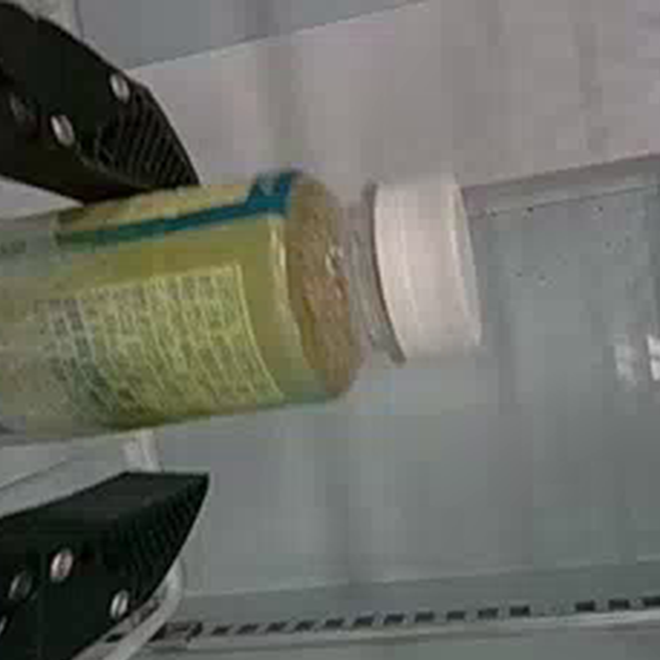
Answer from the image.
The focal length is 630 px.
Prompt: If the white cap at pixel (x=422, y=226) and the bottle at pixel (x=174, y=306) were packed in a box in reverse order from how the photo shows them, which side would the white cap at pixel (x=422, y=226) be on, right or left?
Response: left

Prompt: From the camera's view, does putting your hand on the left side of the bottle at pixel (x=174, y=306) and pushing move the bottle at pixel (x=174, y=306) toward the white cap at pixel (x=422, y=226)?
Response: yes

